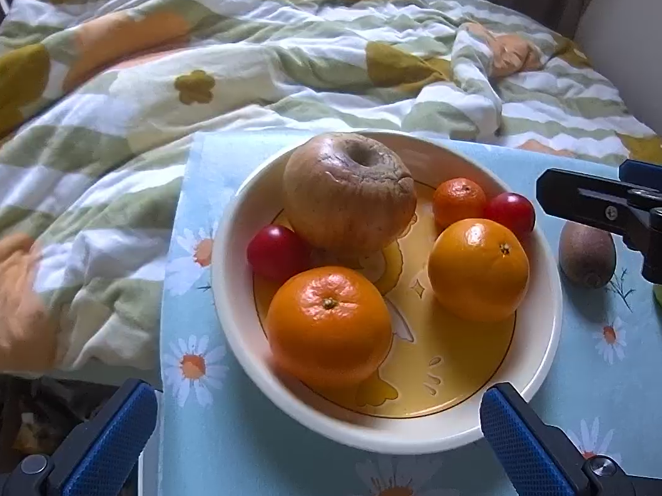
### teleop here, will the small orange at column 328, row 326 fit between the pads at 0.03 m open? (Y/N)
N

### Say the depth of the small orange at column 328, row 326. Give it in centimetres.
The distance from the camera to the small orange at column 328, row 326 is 15.9 cm.

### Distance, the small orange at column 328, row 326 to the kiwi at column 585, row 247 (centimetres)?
The real-world distance between the small orange at column 328, row 326 and the kiwi at column 585, row 247 is approximately 19.3 cm.

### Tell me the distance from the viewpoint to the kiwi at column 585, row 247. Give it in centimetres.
The kiwi at column 585, row 247 appears at a camera distance of 22.0 cm.

